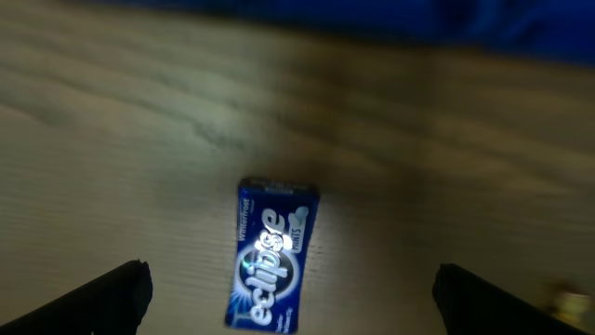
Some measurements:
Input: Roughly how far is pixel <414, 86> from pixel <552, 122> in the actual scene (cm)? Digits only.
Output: 8
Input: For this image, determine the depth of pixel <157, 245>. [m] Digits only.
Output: 0.17
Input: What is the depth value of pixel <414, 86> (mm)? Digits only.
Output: 154
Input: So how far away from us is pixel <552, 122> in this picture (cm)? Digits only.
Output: 16
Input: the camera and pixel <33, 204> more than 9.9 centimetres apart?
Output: yes
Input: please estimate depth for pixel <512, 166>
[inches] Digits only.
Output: 6
